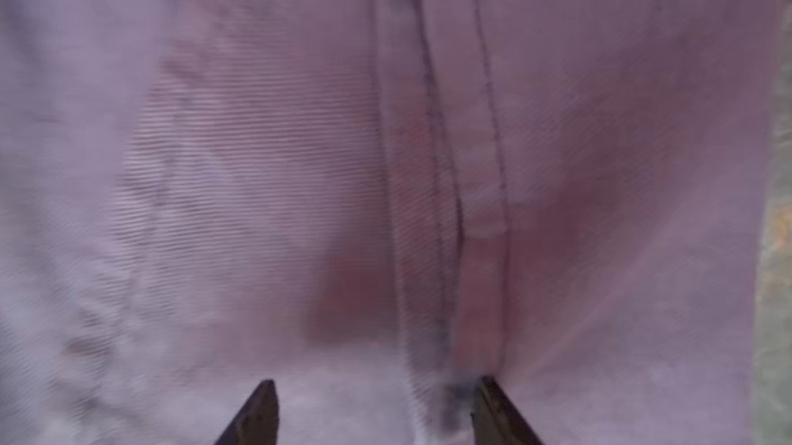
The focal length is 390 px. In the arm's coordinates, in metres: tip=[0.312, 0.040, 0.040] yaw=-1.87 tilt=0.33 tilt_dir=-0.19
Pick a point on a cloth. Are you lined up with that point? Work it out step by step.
Cloth: at (346, 132)
Spot straight below the gripper: (371, 348)
Error right in the image ≈ -0.007 m
Error up in the image ≈ 0.062 m
Image right, in the arm's axes = (cos(yaw), sin(yaw)) = (cos(-1.87), sin(-1.87)) = (-0.295, -0.956)
Image up, in the arm's axes = (-sin(yaw), cos(yaw)) = (0.956, -0.295)
Move = error right × image right + error up × image up = -0.007 × (-0.295, -0.956) + 0.062 × (0.956, -0.295) = (0.061, -0.012) m
Target = tip + move = (0.312, 0.040) + (0.061, -0.012) = (0.373, 0.028) m
Length of the move = √(0.061² + (-0.012)²) = 0.062 m
Lined up (within 0.02 m)? 0.062 ≥ 0.02, so no
